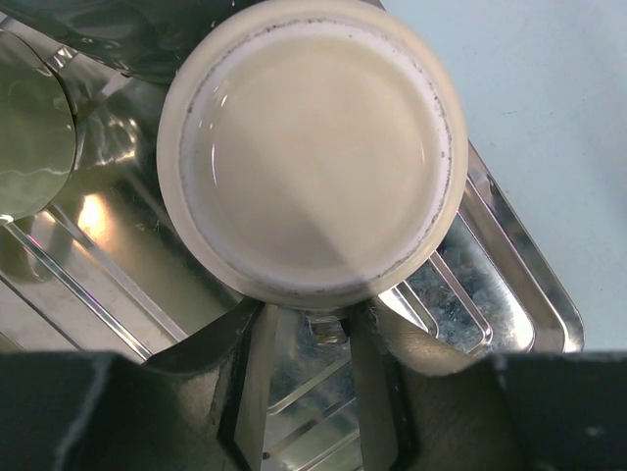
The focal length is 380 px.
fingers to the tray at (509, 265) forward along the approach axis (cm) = 3.4
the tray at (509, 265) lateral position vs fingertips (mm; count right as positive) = 103
